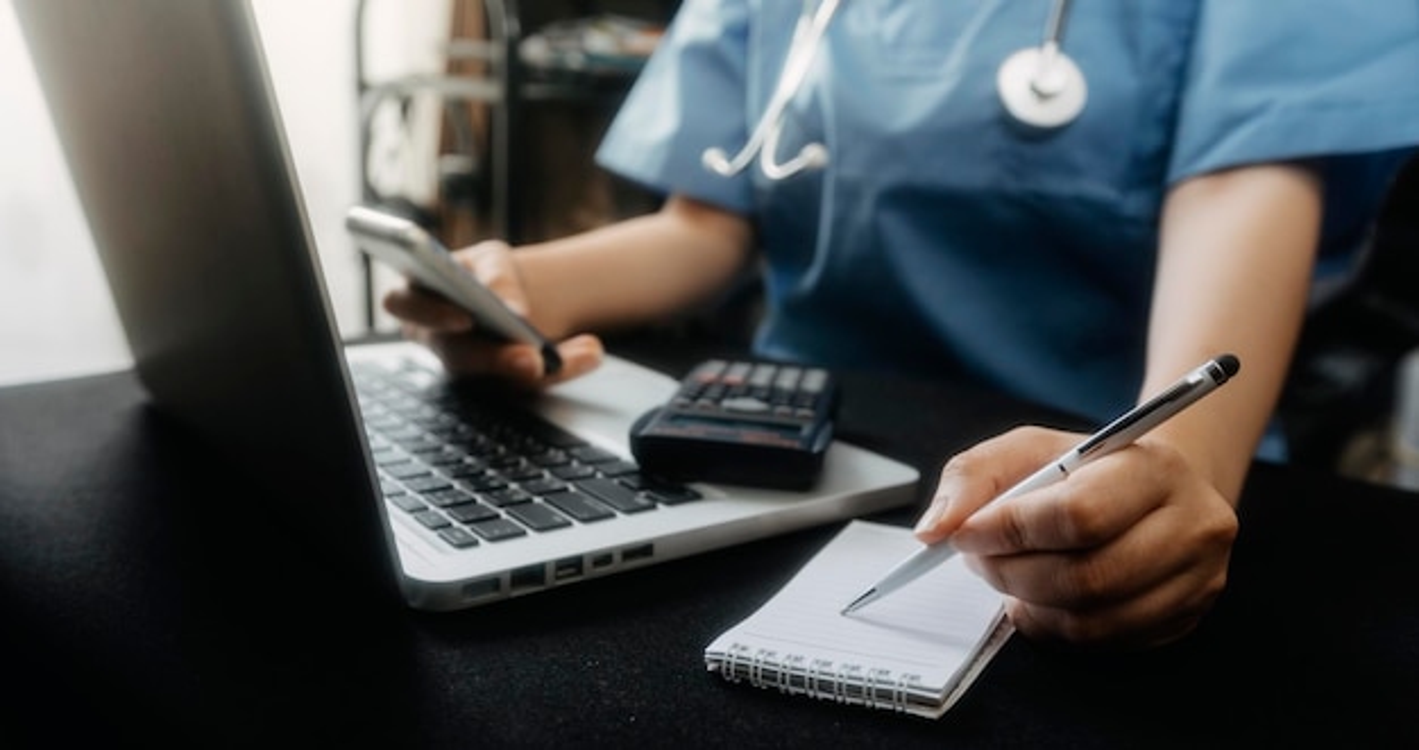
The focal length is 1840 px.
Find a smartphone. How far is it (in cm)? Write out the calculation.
Pixel: (440, 275)
Opposite edges: (350, 209), (561, 361)
Size in pixels = √((561 − 350)² + (361 − 209)²) = 260 px
Actual size ≈ 10.7 cm
Distance = focal length × actual size ÷ size in pixels = 1840 × 10.7 ÷ 260 = 75.7 cm
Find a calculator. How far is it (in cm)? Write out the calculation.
Pixel: (742, 424)
Opposite edges: (631, 442), (835, 413)
Size in pixels = √((835 − 631)² + (442 − 413)²) = 206 px
Actual size ≈ 7.9 cm
Distance = focal length × actual size ÷ size in pixels = 1840 × 7.9 ÷ 206 = 70.6 cm
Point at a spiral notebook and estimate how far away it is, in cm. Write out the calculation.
Pixel: (871, 637)
Opposite edges: (706, 649), (1007, 621)
Size in pixels = √((1007 − 706)² + (649 − 621)²) = 302 px
Actual size ≈ 9.6 cm
Distance = focal length × actual size ÷ size in pixels = 1840 × 9.6 ÷ 302 = 58.5 cm
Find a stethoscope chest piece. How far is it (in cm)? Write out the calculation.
Pixel: (1041, 87)
Opposite edges: (1000, 66), (1082, 107)
Size in pixels = √((1082 − 1000)² + (107 − 66)²) = 92 px
Actual size ≈ 4.2 cm
Distance = focal length × actual size ÷ size in pixels = 1840 × 4.2 ÷ 92 = 84.0 cm
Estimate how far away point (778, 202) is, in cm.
99.6
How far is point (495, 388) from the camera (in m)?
0.83
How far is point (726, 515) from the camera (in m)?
0.66
